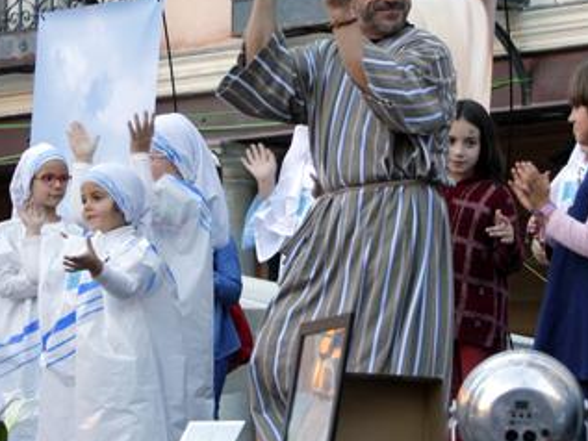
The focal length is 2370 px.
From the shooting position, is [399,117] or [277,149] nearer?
[399,117]

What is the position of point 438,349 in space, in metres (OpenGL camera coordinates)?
(0.39, -0.35, -6.41)

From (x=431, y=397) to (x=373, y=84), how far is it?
882 millimetres

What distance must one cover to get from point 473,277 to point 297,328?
5.38 feet

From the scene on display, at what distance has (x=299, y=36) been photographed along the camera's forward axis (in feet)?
49.8

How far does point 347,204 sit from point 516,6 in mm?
8225

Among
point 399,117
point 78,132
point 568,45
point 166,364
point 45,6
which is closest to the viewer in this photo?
point 399,117

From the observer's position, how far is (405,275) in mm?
6384

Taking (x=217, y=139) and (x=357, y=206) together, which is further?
(x=217, y=139)

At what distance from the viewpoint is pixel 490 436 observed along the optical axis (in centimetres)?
535

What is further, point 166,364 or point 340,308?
point 166,364

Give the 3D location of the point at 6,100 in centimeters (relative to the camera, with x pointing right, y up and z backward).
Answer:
(-213, 89, -1759)

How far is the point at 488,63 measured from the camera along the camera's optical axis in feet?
36.3

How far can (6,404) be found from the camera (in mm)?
8824

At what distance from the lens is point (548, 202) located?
22.9ft

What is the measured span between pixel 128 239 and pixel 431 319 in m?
2.08

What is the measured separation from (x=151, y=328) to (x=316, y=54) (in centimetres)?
192

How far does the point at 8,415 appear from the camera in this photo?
8.88m

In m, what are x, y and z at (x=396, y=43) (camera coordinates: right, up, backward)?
(0.28, 0.48, -6.42)

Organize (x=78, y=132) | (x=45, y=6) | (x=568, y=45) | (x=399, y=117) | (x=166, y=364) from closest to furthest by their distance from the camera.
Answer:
(x=399, y=117) → (x=166, y=364) → (x=78, y=132) → (x=568, y=45) → (x=45, y=6)

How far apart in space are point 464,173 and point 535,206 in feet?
3.49

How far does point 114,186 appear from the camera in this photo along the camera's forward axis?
825cm

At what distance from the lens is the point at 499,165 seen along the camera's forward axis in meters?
8.08
